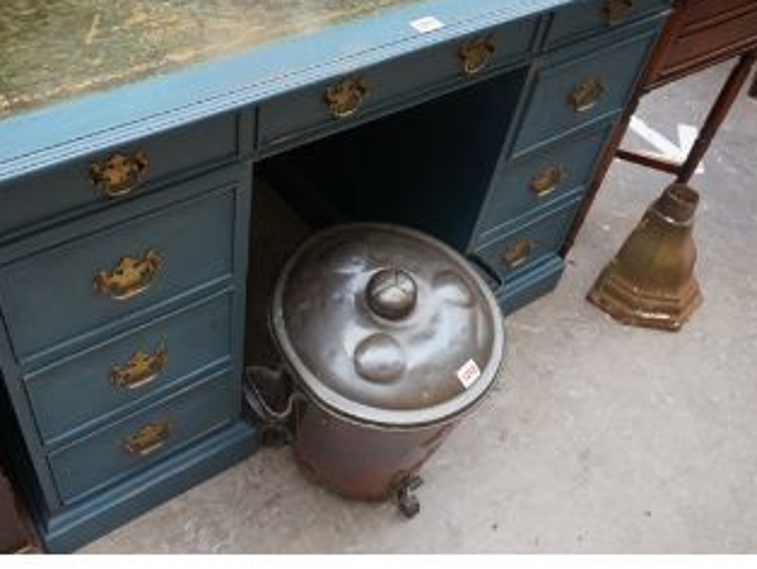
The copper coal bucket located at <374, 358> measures 0.4 m across.
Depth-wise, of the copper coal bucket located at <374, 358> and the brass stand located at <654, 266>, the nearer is the copper coal bucket.
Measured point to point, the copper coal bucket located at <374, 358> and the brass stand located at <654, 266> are 0.8 m apart.
